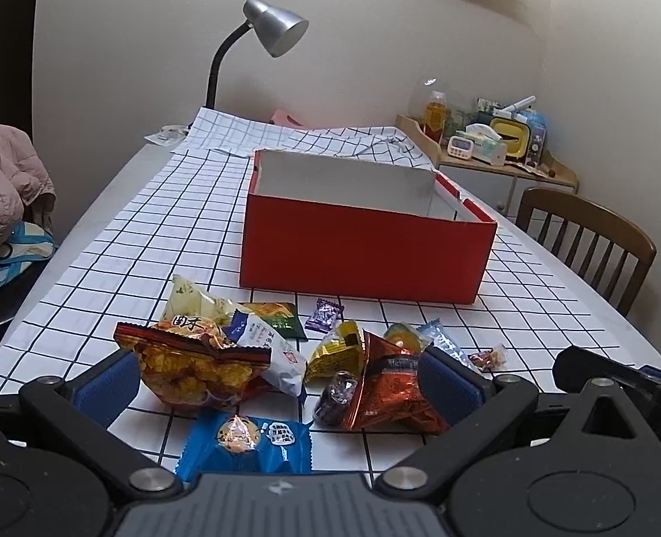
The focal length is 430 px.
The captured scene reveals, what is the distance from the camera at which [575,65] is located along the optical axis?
1.276 meters

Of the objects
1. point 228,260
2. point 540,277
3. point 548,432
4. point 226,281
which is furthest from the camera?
point 540,277

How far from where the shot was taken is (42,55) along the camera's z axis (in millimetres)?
1048

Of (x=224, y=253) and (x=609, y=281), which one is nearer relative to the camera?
(x=224, y=253)

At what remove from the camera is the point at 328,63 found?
129.9cm

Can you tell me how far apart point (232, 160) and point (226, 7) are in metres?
0.615

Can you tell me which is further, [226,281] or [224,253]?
[224,253]

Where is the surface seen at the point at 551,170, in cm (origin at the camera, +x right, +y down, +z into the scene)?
(79.6, -33.3, 136.6)

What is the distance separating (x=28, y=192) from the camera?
97.1 cm

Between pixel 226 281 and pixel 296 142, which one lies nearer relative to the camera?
pixel 226 281

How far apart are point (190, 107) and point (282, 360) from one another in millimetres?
1185

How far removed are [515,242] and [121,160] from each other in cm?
120.5

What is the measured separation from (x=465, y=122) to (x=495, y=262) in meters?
0.920

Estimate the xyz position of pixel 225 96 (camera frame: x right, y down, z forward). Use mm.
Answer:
(-330, -552, 1280)

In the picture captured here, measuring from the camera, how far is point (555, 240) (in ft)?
3.889

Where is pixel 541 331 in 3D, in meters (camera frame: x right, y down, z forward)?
(0.258, 0.078, 0.478)

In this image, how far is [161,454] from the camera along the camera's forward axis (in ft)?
0.832

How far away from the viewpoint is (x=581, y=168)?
4.322 feet

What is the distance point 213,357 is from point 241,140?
94.2 cm

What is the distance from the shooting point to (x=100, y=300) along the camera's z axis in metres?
0.390

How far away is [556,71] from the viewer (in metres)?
1.372

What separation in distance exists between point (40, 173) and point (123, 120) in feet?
1.119

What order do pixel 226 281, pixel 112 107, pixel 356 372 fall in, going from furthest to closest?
pixel 112 107
pixel 226 281
pixel 356 372
